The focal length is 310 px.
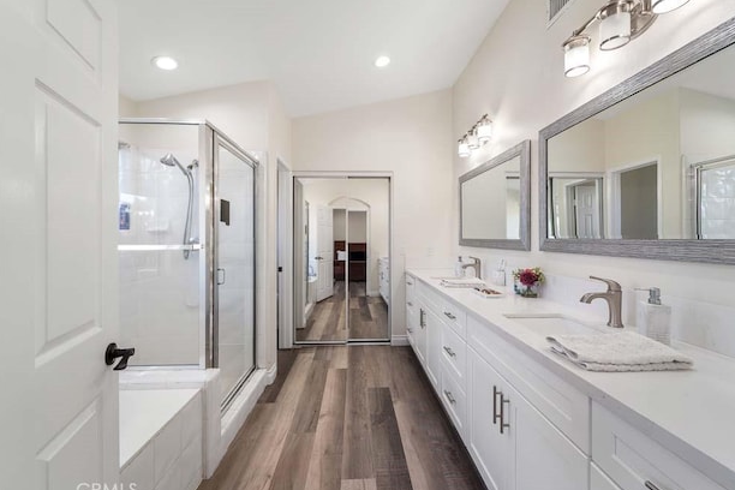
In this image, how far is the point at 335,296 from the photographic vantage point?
4.57 m

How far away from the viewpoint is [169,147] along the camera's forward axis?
2.61 meters

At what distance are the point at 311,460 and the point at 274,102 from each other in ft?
9.21

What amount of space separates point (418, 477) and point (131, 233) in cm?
274

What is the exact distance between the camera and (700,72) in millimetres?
1025

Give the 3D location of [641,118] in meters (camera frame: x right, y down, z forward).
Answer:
(1.11, -0.51, 1.24)

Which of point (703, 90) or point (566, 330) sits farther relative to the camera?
point (566, 330)

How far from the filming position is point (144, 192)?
260 centimetres

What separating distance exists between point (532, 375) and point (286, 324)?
2967mm

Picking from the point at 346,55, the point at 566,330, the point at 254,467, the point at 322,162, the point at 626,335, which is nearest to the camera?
the point at 626,335

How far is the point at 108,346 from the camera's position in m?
0.95

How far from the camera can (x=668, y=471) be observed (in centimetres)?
61

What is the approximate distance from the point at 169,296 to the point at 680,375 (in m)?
3.07

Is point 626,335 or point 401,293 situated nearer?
point 626,335

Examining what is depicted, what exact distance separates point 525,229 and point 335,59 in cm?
202

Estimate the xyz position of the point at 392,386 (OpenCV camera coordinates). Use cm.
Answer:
(21, 122, 268)

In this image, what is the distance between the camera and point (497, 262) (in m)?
2.55

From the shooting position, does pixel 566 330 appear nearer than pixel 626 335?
No

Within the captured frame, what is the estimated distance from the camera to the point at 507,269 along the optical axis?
7.79ft

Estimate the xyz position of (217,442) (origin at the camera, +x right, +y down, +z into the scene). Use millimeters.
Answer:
(-847, 1121, 1775)

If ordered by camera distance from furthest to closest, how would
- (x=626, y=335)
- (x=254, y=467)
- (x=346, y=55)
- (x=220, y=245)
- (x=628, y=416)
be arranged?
(x=346, y=55)
(x=220, y=245)
(x=254, y=467)
(x=626, y=335)
(x=628, y=416)

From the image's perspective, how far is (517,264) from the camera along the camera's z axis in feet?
7.46

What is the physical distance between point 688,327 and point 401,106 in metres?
3.28
